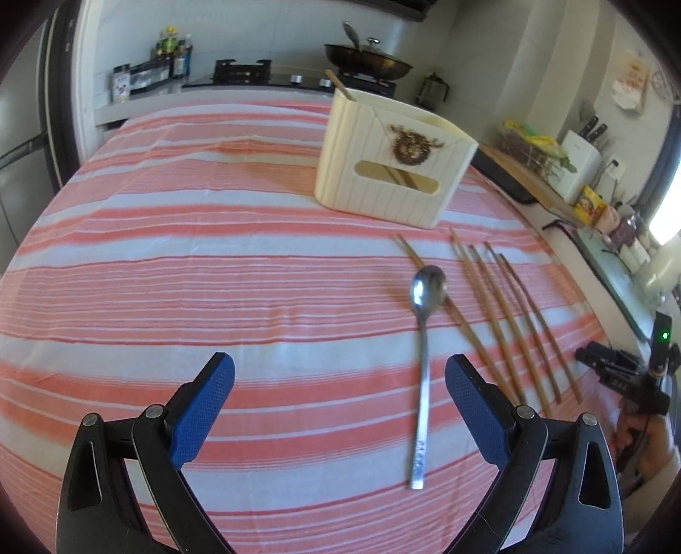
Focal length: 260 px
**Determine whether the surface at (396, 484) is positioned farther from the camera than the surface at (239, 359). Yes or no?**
No.

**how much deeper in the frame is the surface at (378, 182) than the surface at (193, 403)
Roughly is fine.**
189 millimeters.

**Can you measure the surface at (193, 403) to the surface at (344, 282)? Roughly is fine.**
161 millimeters.

